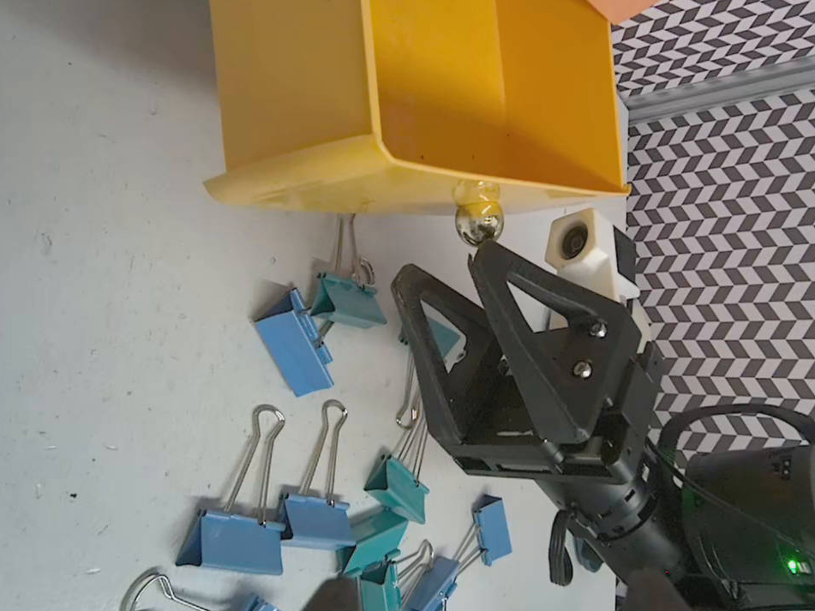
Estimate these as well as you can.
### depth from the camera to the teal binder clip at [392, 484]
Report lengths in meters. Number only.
0.397

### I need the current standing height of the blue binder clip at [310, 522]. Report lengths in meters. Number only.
0.018

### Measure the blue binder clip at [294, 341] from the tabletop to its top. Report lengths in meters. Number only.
0.024

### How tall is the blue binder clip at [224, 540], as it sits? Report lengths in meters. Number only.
0.017

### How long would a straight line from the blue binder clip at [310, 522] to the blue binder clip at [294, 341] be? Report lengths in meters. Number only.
0.101

